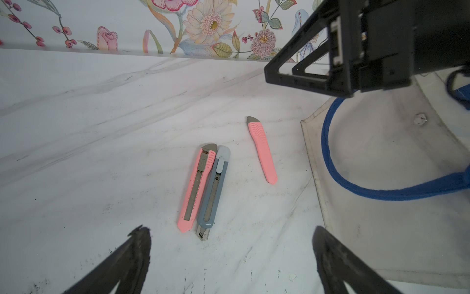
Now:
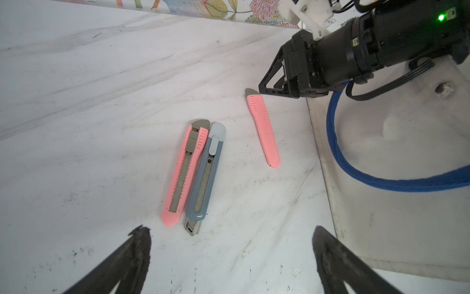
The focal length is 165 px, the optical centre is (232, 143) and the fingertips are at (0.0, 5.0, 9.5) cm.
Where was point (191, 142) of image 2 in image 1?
[201, 162]
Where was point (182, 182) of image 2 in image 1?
[194, 195]
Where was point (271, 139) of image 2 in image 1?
[269, 159]
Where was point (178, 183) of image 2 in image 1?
[191, 196]
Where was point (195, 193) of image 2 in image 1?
[205, 205]
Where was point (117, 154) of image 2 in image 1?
[143, 172]
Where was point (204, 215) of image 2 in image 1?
[212, 223]
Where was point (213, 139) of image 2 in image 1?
[219, 160]
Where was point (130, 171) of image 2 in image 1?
[153, 186]
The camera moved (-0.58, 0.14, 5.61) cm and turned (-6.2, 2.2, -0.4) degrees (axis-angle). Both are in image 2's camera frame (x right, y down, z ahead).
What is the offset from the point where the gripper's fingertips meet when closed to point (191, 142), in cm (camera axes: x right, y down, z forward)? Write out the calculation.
Same point in image 1: (201, 162)
Lens distortion: small
Without the rotation = (201, 162) rotated by (6.2, -2.2, 0.4) degrees = (195, 144)
Parallax in x = 195 - 191 = 4 px, too small to triangulate
Depth by eye ≈ 25.7 cm
Right of the camera = (x - centre x) · depth / focal length = (191 - 232) · 25.7 / 165 = -6.4 cm
Down from the camera = (y - centre y) · depth / focal length = (142 - 143) · 25.7 / 165 = -0.2 cm
From the fingertips = (right, down, depth) - fingertips = (-6.4, -0.2, 25.7) - (0.0, 5.0, 9.5) = (-6.4, -5.2, 16.2) cm
Would the fingertips close on that exact spot? no
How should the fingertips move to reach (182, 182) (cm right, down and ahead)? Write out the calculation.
Same point in image 1: (194, 195)
Lens distortion: small
Without the rotation = (194, 195) rotated by (6.2, -2.2, 0.4) degrees = (188, 176)
Parallax in x = 188 - 182 = 6 px, too small to triangulate
Depth by eye ≈ 23.4 cm
Right of the camera ≈ -7.2 cm
Down from the camera ≈ 5.1 cm
From the fingertips = (right, down, depth) - fingertips = (-7.2, 5.1, 23.4) - (0.0, 5.0, 9.5) = (-7.2, 0.1, 13.9) cm
Would the fingertips close on that exact spot? no
